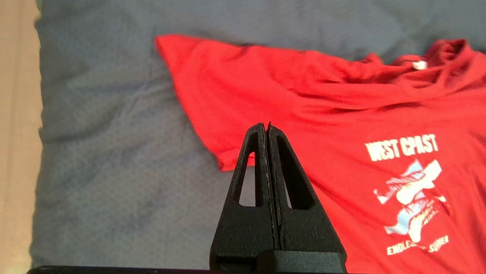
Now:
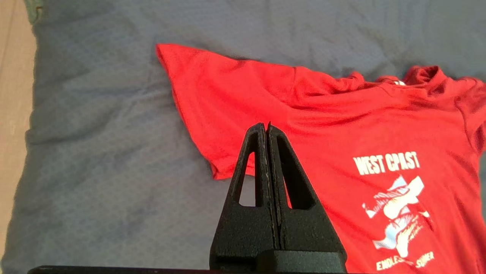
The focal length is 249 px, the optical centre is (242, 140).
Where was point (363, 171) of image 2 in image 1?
[376, 157]
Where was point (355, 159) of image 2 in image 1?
[367, 144]
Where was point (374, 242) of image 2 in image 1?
[385, 227]
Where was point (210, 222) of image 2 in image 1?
[217, 213]
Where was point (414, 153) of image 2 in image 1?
[432, 136]
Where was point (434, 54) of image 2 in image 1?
[462, 25]
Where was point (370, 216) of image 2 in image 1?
[382, 202]
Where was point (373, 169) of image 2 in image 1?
[386, 155]
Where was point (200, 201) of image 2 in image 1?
[207, 193]
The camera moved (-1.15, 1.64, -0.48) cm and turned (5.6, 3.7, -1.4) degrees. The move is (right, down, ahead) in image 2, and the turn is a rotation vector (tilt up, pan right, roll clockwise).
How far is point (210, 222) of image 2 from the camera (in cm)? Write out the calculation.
In image 1: (217, 213)
Lens distortion: small
Without the rotation = (217, 213) rotated by (-5.6, -3.7, 1.4) degrees = (197, 240)
Parallax in y = 240 - 222 = 18 px
Pixels from centre = 240 - 140 = 100 px
Depth = (focal length * move down - pixels from centre * move ahead) / parallax = (249 * 1.64 - 100 * (-0.48)) / 18 = (408.36 - (-48)) / 18 = 456.36 / 18 = 25.4 cm
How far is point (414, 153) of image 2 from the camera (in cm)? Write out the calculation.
In image 1: (432, 136)
Lens distortion: small
Without the rotation = (432, 136) rotated by (-5.6, -3.7, 1.4) degrees = (408, 164)
Parallax in y = 164 - 153 = 11 px
Pixels from centre = 164 - 140 = 24 px
Depth = (focal length * move down - pixels from centre * move ahead) / parallax = (249 * 1.64 - 24 * (-0.48)) / 11 = (408.36 - (-11.52)) / 11 = 419.88 / 11 = 38.2 cm
